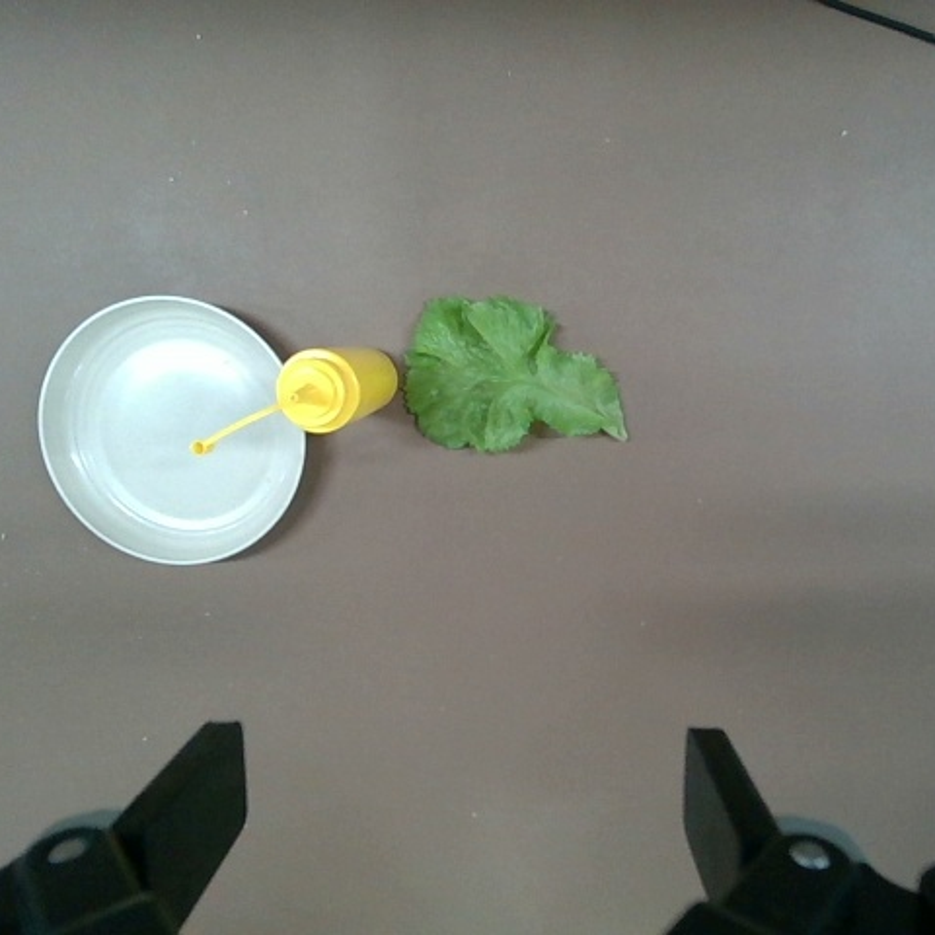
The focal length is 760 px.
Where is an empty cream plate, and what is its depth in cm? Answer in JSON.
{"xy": [149, 450], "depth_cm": 57.1}
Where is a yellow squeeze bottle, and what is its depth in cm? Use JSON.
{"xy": [339, 388], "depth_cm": 41.7}
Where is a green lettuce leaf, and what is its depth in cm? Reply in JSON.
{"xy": [505, 376], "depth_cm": 54.9}
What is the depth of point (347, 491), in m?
0.578
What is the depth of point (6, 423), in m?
0.576
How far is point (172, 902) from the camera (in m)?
0.119
